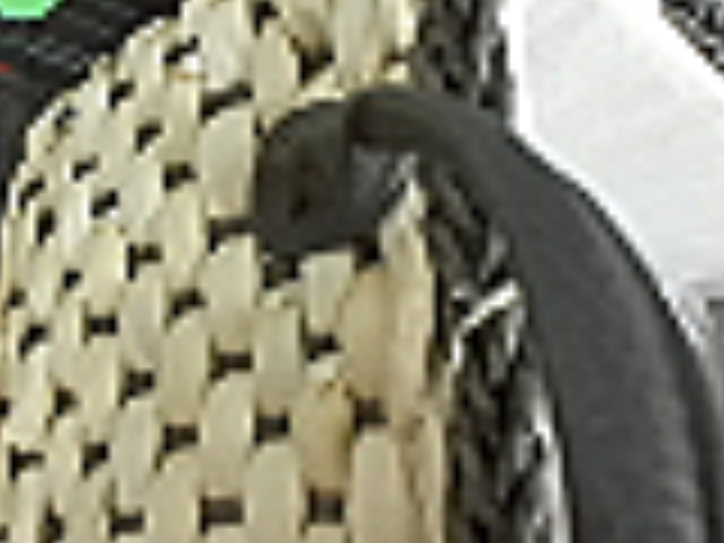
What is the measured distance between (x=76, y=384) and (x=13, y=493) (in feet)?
0.118

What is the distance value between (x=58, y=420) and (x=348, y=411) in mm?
93

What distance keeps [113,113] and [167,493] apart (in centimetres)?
10.4

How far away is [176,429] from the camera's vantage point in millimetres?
168

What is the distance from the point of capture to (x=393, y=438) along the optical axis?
0.134 meters

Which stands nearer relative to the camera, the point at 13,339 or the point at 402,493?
the point at 402,493

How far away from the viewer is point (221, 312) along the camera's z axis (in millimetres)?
168

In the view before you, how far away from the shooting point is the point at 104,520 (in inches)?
6.96

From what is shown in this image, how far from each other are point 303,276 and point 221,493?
45 mm

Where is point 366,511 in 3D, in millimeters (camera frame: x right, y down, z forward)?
(1, 40, 134)

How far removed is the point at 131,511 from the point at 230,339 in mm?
44

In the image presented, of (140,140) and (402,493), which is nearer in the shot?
(402,493)

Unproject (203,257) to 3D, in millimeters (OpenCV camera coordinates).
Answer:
(-35, -3, 177)

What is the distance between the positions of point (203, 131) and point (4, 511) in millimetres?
111

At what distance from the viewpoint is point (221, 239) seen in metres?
0.174

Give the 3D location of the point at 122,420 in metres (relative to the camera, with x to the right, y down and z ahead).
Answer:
(-0.054, 0.034, 0.180)

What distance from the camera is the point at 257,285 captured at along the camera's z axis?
0.532 ft

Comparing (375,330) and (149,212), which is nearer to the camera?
(375,330)

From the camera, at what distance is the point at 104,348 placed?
0.192 meters

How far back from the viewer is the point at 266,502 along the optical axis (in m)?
0.146

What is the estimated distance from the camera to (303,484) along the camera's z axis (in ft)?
0.467
